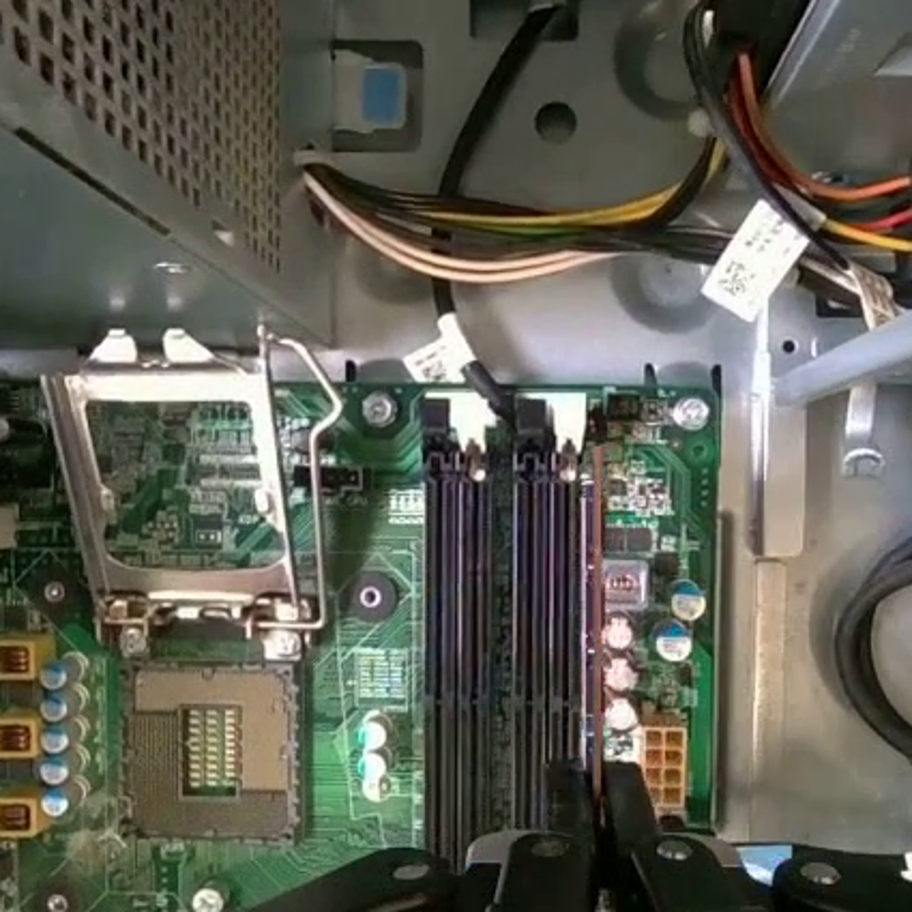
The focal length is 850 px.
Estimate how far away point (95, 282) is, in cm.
13.9
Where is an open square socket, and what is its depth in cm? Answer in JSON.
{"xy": [215, 752], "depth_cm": 19.9}
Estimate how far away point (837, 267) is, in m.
0.169
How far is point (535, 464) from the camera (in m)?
0.187
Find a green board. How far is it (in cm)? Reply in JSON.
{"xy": [365, 711], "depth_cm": 20.0}
